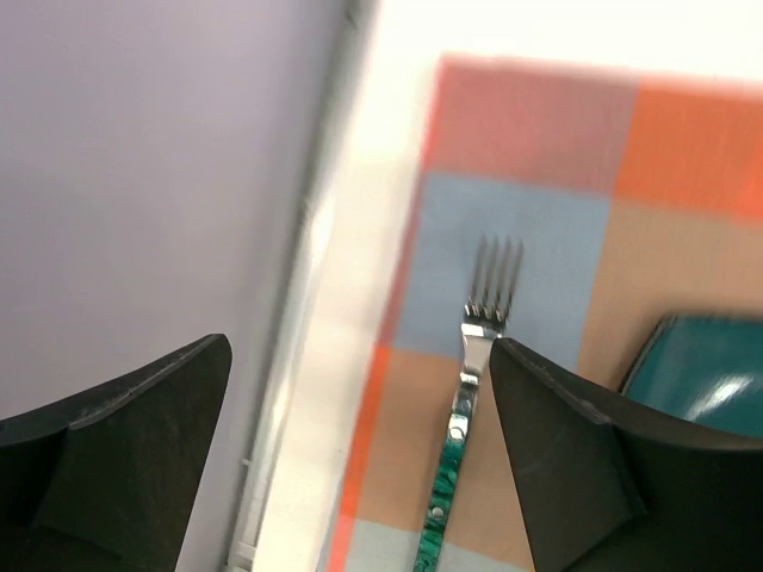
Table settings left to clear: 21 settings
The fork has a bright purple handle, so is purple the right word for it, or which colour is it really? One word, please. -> Green
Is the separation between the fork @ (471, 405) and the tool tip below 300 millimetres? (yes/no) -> Yes.
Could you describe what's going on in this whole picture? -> A fork lies on a checked surface with orange, tan and bluish-grey patches, and part of a shiny, dark object with a rounded corner shows at the right. Two black gripper fingers reach in from the bottom. A plain grey area fills the left side, beside a pale strip.
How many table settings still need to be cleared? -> There are 21 settings left to clear.
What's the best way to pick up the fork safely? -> Grip it gently by the handle and keep clear of the pointed tines.
